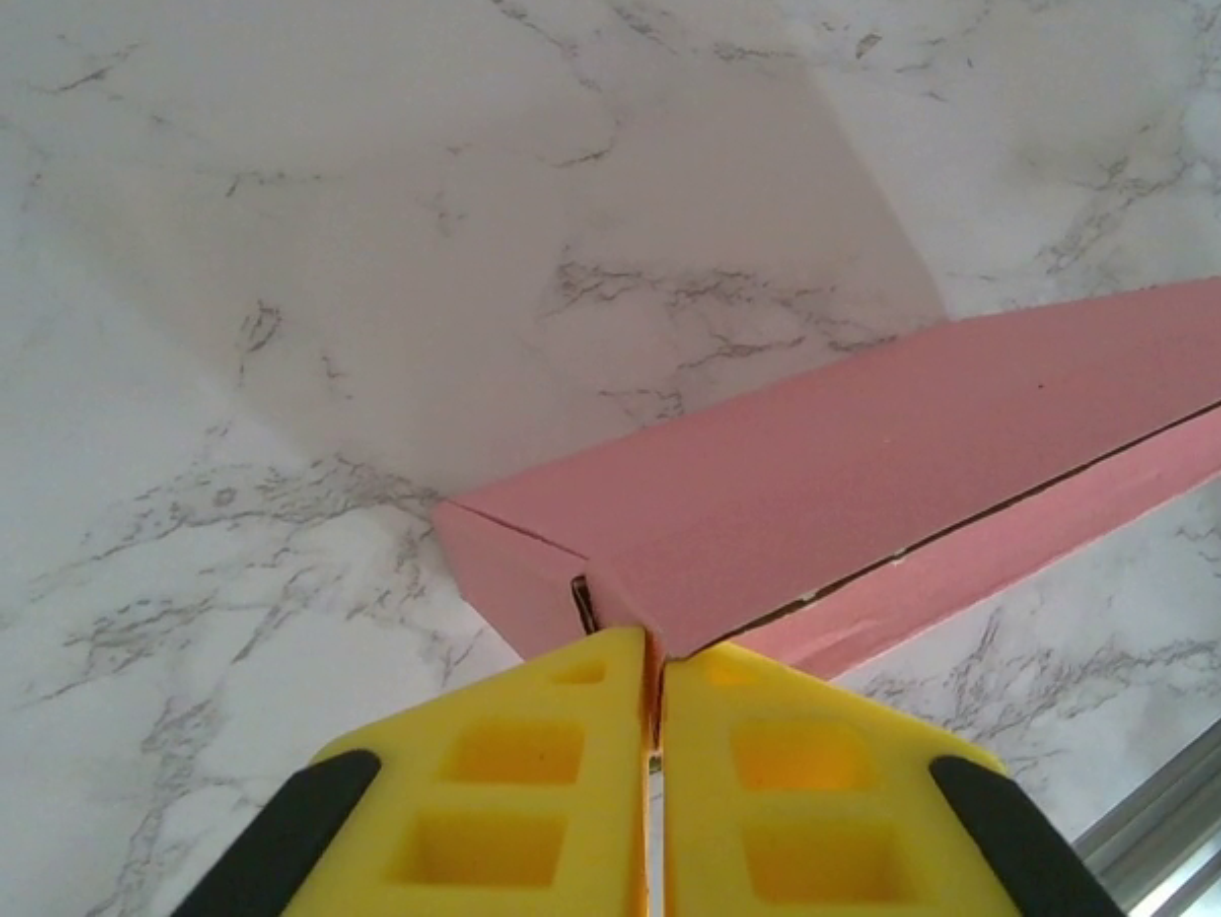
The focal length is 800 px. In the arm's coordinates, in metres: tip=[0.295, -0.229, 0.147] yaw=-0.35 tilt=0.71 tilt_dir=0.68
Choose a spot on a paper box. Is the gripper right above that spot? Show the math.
Paper box: at (893, 451)
Spot straight below the gripper: (536, 609)
Error right in the image ~ 0.047 m
Error up in the image ~ 0.028 m
Image right, in the arm's axes = (cos(yaw), sin(yaw)) = (cos(-0.35), sin(-0.35)) = (0.939, -0.343)
Image up, in the arm's axes = (-sin(yaw), cos(yaw)) = (0.343, 0.939)
Move = error right * image right + error up * image up = 0.047 * (0.939, -0.343) + 0.028 * (0.343, 0.939) = (0.054, 0.010) m
Goal = tip + move = (0.295, -0.229) + (0.054, 0.010) = (0.349, -0.219) m
Length of the move = sqrt(0.054**2 + 0.010**2) = 0.055 m
Lined up (within 0.02 m)? 0.055 >= 0.02, so no
